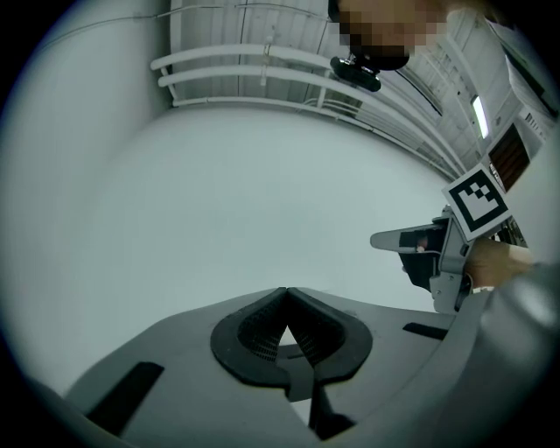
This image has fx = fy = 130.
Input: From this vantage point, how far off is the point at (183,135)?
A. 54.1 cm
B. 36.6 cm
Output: A. 54.1 cm
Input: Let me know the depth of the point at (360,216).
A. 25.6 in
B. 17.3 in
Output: B. 17.3 in
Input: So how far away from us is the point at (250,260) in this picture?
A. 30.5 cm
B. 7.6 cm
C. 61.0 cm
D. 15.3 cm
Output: A. 30.5 cm
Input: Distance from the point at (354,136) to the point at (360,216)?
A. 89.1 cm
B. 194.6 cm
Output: A. 89.1 cm
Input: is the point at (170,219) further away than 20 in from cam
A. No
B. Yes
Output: A. No
